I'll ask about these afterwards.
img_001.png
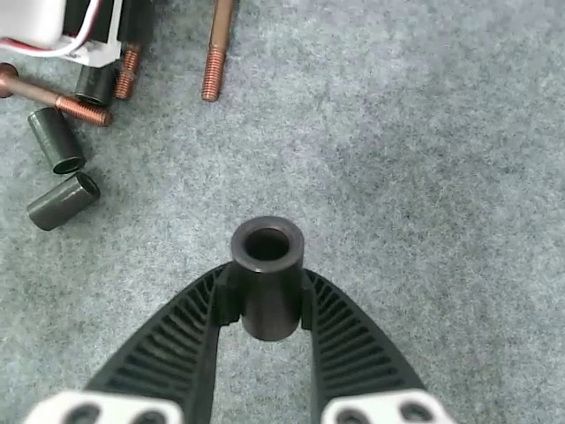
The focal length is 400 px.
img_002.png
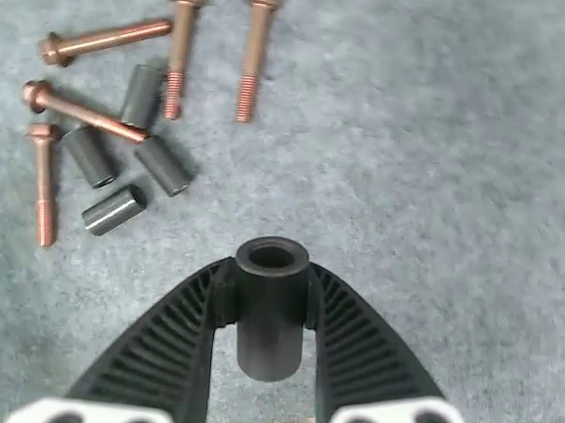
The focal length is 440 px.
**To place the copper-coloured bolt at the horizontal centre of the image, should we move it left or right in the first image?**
right

